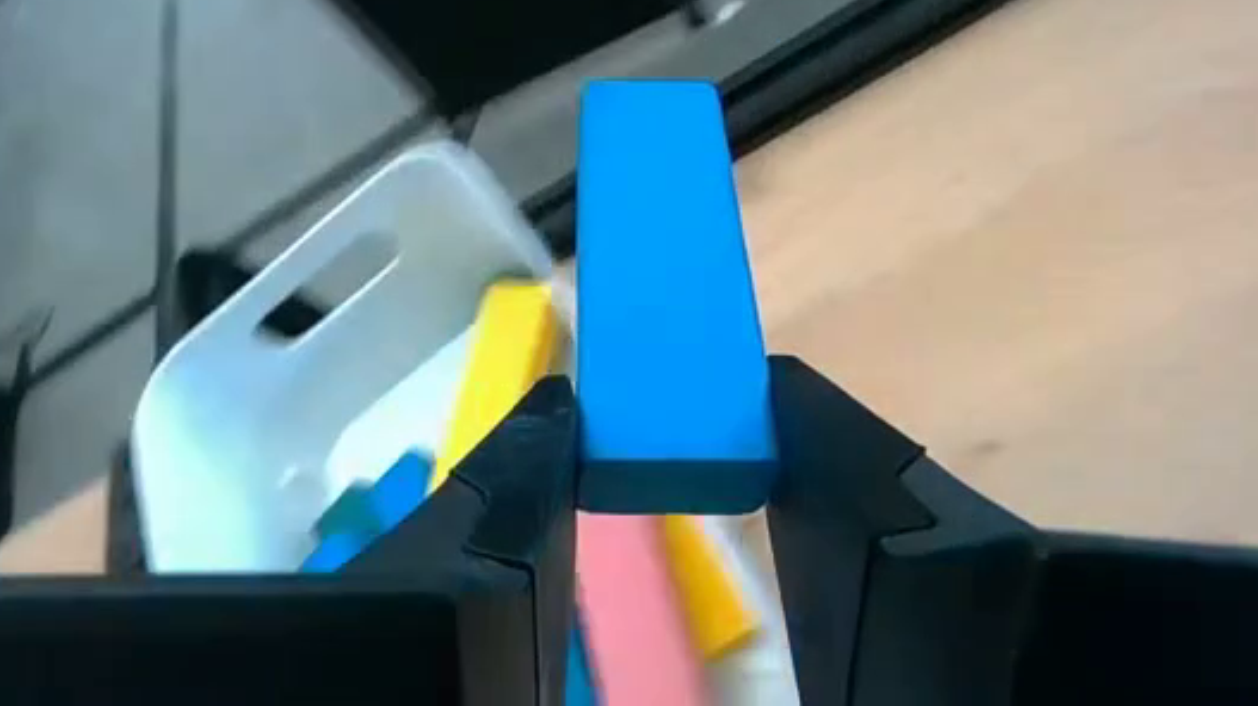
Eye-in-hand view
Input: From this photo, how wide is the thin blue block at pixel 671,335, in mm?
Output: That'd be about 23mm.
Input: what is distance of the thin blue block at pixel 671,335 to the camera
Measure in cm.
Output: 9.9cm or so.
